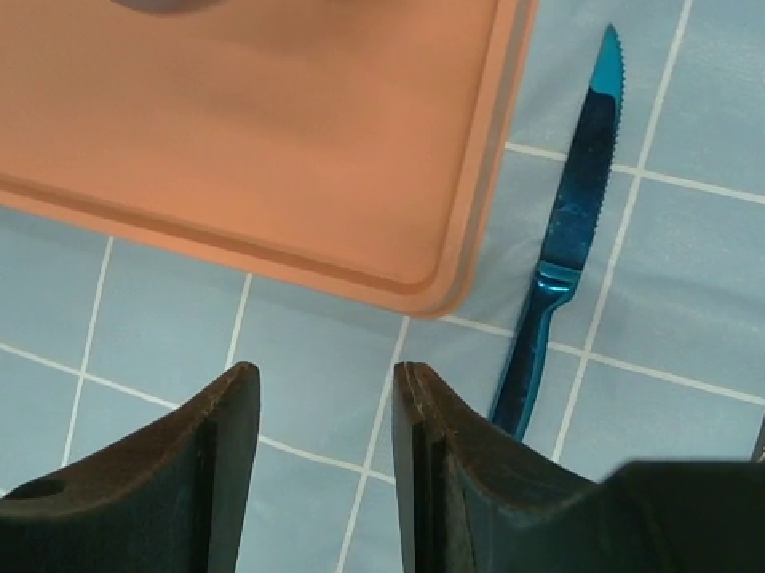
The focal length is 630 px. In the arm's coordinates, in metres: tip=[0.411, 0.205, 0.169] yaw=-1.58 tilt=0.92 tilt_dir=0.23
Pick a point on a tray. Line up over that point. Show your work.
Tray: at (305, 136)
Spot straight below the gripper: (423, 340)
Gap right in the picture ≈ -0.053 m
Gap up in the picture ≈ 0.095 m
Picture right, in the arm's axes = (cos(yaw), sin(yaw)) = (cos(-1.58), sin(-1.58)) = (-0.009, -1.000)
Picture up, in the arm's axes = (-sin(yaw), cos(yaw)) = (1.000, -0.009)
Move = gap right · picture right + gap up · picture up = -0.053 · (-0.009, -1.000) + 0.095 · (1.000, -0.009) = (0.095, 0.052) m
Target = tip + move = (0.411, 0.205) + (0.095, 0.052) = (0.506, 0.257) m
Length of the move = √(0.095² + 0.052²) = 0.108 m
Already lined up (within 0.02 m)? 0.108 ≥ 0.02, so no
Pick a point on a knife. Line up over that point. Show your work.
Knife: at (590, 157)
Spot straight below the gripper: (423, 340)
Gap right in the picture ≈ 0.072 m
Gap up in the picture ≈ 0.081 m
Picture right, in the arm's axes = (cos(yaw), sin(yaw)) = (cos(-1.58), sin(-1.58)) = (-0.009, -1.000)
Picture up, in the arm's axes = (-sin(yaw), cos(yaw)) = (1.000, -0.009)
Move = gap right · picture right + gap up · picture up = 0.072 · (-0.009, -1.000) + 0.081 · (1.000, -0.009) = (0.080, -0.073) m
Target = tip + move = (0.411, 0.205) + (0.080, -0.073) = (0.491, 0.132) m
Length of the move = √(0.080² + (-0.073)²) = 0.108 m
Already lined up (within 0.02 m)? 0.108 ≥ 0.02, so no
